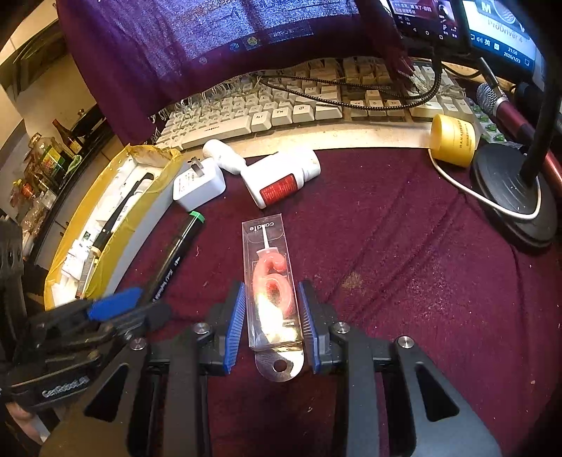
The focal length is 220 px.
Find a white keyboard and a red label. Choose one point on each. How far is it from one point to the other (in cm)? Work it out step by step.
White keyboard: pixel (241, 107), depth: about 24.1 cm
Red label: pixel (285, 186), depth: about 15.7 cm
Difference in the image plane: about 13.4 cm
Depth difference = 24.1 - 15.7 = 8.4 cm
Straight-line distance = sqrt(difference in the image plane^2 + depth difference^2) = sqrt(13.4^2 + 8.4^2) = 15.8 cm
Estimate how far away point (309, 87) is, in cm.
20.9
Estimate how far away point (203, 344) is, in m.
0.072
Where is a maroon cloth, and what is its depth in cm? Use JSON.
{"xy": [404, 254], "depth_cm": 11.5}
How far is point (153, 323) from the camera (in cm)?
12.7
